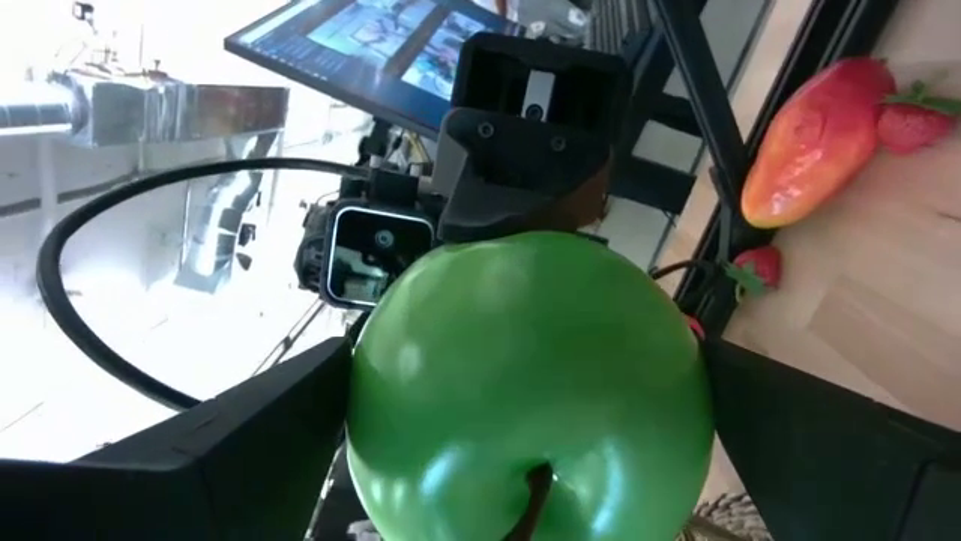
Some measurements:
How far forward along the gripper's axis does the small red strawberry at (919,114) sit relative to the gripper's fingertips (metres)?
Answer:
Around 0.19 metres.
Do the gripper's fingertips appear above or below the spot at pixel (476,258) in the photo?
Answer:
Below.
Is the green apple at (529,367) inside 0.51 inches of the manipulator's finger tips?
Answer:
No.
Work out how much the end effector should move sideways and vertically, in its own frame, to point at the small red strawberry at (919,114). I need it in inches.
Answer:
Right: 9 inches; up: 2 inches.
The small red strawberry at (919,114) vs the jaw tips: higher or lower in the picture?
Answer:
Higher.
